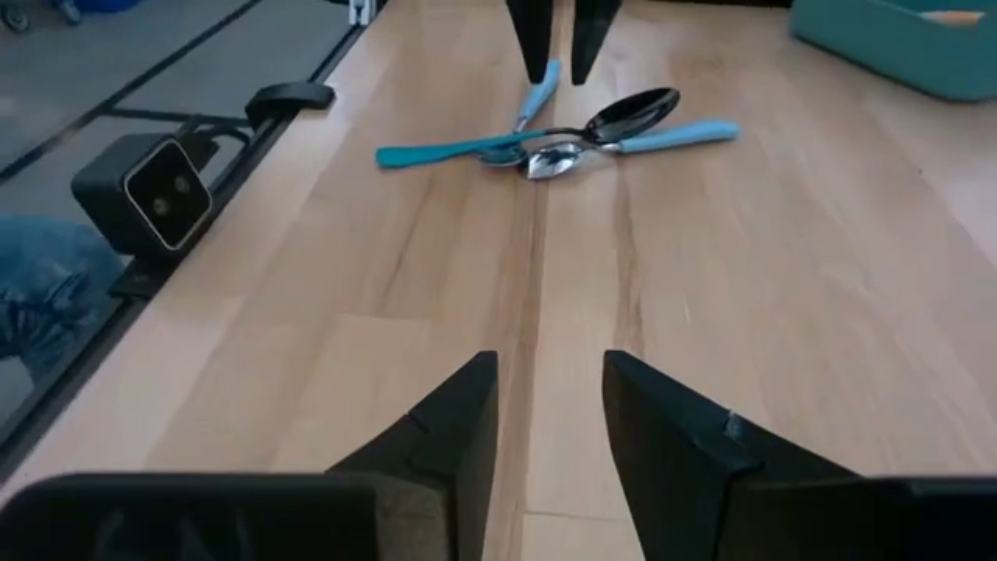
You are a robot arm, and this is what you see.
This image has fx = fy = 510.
- To aim at the blue-handled spoon at (500, 156), where should the TCP go, across and up or down? Measure in cm.
- Shift 1.2 cm left and 1.9 cm up.
- Robot, is the blue handle at (708, 131) under 59 cm from your finger tips? Return a boolean.
- True
- How far does the hand have to reach forward to get level with the blue-handled spoon at (500, 156)? Measure in cm.
- 22.4 cm more.
